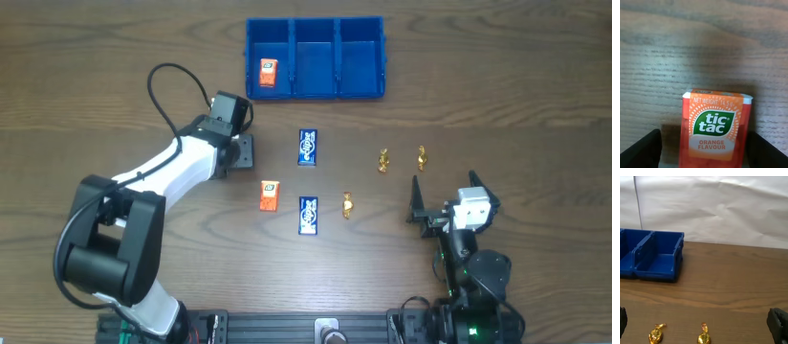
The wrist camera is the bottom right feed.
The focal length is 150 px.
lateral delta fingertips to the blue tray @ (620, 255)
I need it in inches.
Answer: Maybe 9.6 in left.
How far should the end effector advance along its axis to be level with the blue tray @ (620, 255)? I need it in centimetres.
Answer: Still 33.5 cm.
